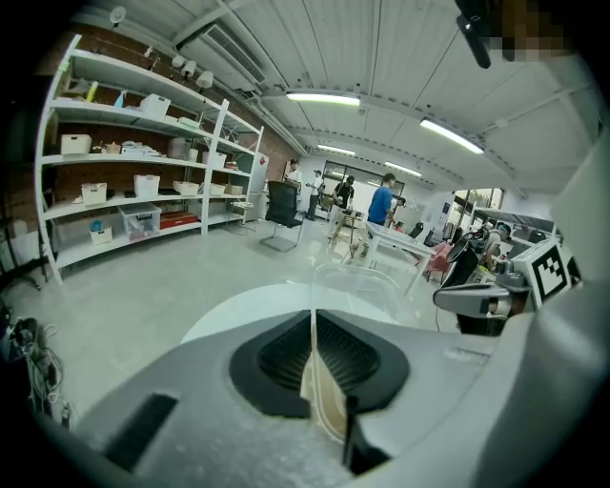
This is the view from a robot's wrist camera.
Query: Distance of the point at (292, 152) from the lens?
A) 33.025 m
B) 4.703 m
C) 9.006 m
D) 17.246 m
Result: B
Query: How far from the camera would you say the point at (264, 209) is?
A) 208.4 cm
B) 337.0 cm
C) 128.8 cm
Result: B
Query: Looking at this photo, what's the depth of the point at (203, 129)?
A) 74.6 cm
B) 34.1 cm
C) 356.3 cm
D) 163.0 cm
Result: D
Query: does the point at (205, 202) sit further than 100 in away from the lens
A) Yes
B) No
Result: B
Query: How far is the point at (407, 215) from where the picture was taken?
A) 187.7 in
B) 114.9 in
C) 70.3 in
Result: A
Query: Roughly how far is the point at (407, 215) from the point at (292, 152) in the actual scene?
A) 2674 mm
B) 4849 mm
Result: B
